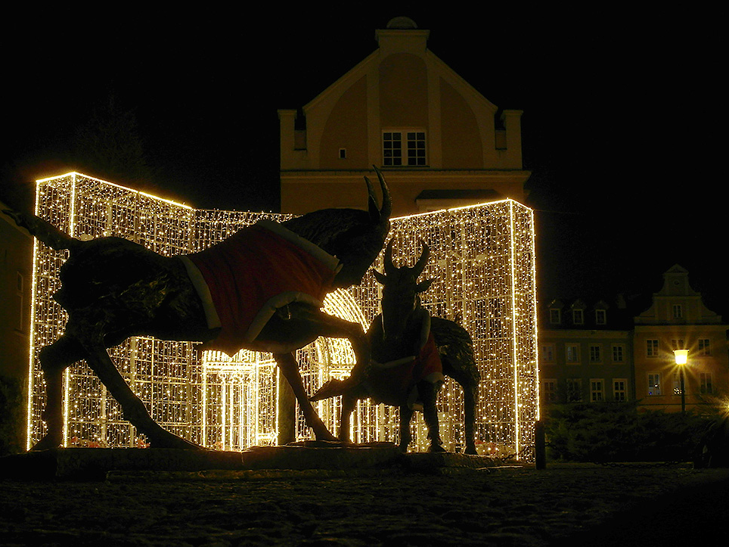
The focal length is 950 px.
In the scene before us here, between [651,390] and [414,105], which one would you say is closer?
[414,105]

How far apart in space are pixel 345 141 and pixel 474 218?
56.5ft

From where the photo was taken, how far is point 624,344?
52.8 meters

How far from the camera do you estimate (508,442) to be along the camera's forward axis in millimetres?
12362

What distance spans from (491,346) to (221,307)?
270 inches

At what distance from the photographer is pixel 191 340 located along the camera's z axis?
6632mm

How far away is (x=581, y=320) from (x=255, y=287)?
158ft

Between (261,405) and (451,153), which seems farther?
(451,153)

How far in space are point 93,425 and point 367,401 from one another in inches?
153

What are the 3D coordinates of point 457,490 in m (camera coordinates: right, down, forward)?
(0.51, 1.18, 5.17)

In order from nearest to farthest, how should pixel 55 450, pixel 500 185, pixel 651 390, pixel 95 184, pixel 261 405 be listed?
pixel 55 450
pixel 95 184
pixel 261 405
pixel 500 185
pixel 651 390

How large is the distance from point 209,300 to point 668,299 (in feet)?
162

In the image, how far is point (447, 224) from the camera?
13627 millimetres

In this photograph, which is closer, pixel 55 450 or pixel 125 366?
pixel 55 450

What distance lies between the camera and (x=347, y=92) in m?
30.5

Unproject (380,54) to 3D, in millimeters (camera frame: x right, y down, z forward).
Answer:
(522, -7016, 30576)

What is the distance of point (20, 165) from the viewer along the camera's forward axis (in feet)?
70.8

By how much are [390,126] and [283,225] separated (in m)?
23.7

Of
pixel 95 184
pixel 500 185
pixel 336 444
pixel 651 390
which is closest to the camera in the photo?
pixel 336 444

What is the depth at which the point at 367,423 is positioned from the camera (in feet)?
44.0

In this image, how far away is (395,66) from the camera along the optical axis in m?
30.6

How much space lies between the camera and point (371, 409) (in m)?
14.0

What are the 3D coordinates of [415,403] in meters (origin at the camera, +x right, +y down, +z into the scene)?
(0.51, 1.31, 9.59)
